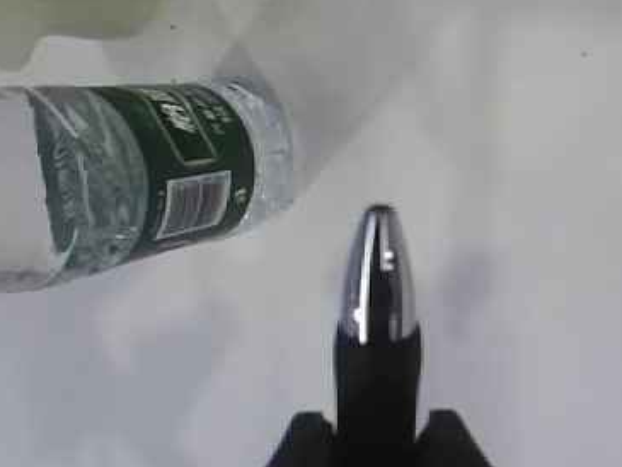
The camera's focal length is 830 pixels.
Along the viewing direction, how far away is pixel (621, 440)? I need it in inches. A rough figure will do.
11 inches or so.
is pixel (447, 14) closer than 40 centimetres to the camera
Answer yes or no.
yes
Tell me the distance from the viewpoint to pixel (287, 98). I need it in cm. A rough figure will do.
Pixel (287, 98) sits about 32 centimetres away.
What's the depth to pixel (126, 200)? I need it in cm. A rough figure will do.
It's roughly 25 centimetres from the lens.
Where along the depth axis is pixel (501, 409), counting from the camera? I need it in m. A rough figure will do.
Pixel (501, 409) sits about 0.29 metres away.
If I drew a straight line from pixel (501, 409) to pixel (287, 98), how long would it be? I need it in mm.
Around 142 millimetres, point to point.
